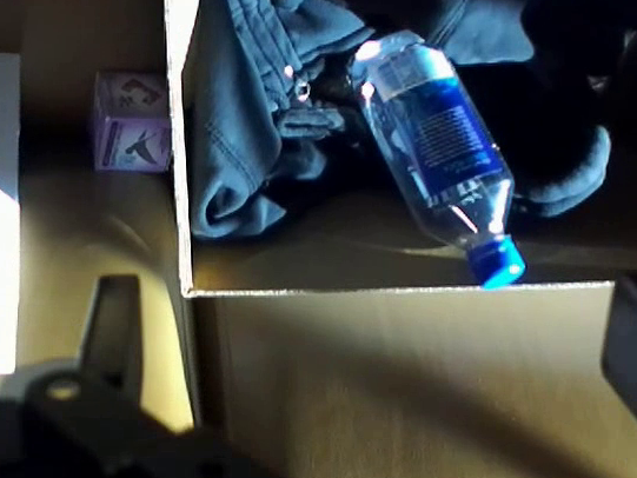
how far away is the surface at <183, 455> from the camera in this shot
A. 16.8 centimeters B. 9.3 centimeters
B. 9.3 centimeters

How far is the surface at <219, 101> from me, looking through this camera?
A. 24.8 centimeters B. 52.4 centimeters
B. 52.4 centimeters

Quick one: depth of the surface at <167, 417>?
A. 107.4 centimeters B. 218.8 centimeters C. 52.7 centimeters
C. 52.7 centimeters

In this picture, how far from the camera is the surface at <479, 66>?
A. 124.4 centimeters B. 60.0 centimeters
B. 60.0 centimeters

